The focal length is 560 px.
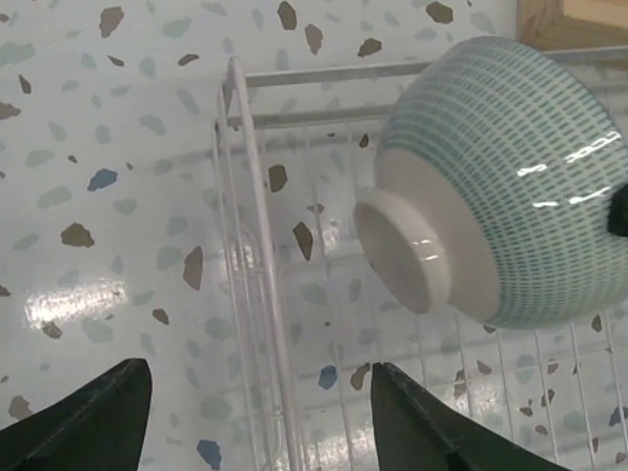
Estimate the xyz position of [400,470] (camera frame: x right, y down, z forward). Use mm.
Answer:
(18, 48, 111)

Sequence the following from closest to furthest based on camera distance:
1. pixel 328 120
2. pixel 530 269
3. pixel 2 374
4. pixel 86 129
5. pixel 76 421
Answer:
pixel 76 421 < pixel 530 269 < pixel 2 374 < pixel 86 129 < pixel 328 120

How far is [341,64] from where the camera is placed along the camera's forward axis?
0.39 meters

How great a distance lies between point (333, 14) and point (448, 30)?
0.09 metres

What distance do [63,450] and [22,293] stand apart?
0.27m

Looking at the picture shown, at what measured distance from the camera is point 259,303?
0.35 m

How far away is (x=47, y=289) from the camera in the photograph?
329 millimetres

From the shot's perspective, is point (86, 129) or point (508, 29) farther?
point (508, 29)

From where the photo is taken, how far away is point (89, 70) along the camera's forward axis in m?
0.35

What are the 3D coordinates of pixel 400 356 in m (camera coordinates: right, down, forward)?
(0.058, 0.082, 0.375)

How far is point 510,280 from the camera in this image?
176 mm

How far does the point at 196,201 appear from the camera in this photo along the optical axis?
1.171ft

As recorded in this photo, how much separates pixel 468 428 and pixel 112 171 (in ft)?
0.99

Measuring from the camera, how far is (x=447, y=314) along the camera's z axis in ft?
1.27

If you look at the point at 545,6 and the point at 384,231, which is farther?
the point at 545,6

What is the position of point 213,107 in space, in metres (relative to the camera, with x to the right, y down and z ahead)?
(-0.066, -0.083, 0.368)

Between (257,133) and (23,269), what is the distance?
0.17 m

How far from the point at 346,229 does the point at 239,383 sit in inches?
4.88

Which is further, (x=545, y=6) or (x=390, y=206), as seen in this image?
(x=545, y=6)

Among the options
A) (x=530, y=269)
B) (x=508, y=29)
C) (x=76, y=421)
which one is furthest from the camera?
(x=508, y=29)

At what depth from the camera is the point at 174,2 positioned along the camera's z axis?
0.37 meters

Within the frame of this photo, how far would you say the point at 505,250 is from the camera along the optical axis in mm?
172

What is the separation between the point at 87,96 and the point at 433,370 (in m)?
0.29
